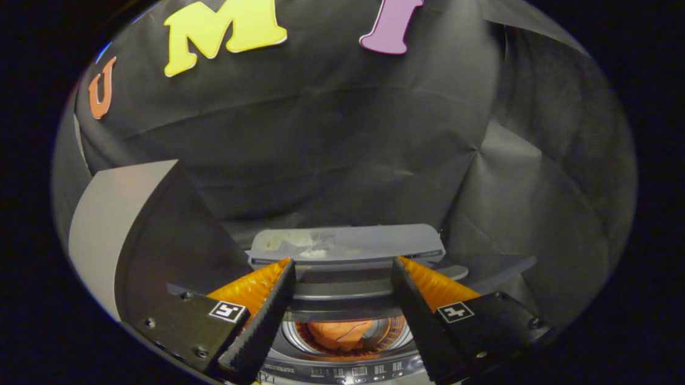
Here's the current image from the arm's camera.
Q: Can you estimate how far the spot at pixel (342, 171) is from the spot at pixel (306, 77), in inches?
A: 16.0 in.
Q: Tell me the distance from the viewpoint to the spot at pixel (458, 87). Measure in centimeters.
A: 40.2 cm.
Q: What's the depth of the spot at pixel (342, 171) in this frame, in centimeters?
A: 72.2 cm.
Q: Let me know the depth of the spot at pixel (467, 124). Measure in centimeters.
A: 46.4 cm.
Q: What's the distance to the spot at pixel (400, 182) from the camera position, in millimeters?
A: 719 mm.
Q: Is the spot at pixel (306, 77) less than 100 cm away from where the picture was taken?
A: Yes.
